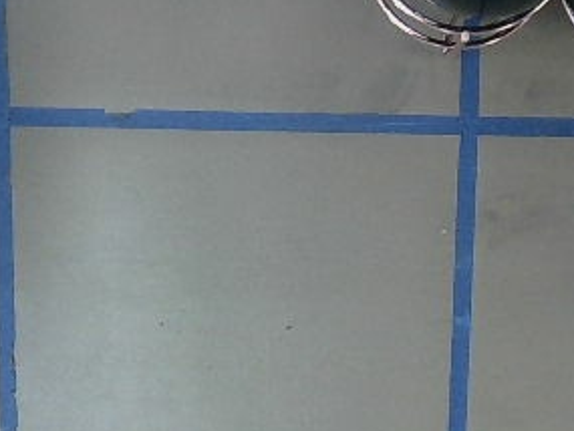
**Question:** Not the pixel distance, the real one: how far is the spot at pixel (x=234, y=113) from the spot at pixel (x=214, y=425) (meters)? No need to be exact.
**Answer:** 0.17 m

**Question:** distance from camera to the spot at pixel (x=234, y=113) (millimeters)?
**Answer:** 497 mm

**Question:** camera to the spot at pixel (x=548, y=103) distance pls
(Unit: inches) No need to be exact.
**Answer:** 19 in

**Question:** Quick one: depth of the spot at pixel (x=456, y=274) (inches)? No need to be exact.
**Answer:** 19 in

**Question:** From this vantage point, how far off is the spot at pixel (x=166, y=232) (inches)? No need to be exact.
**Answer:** 20 in

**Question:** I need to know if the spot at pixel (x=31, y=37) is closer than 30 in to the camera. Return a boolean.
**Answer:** True

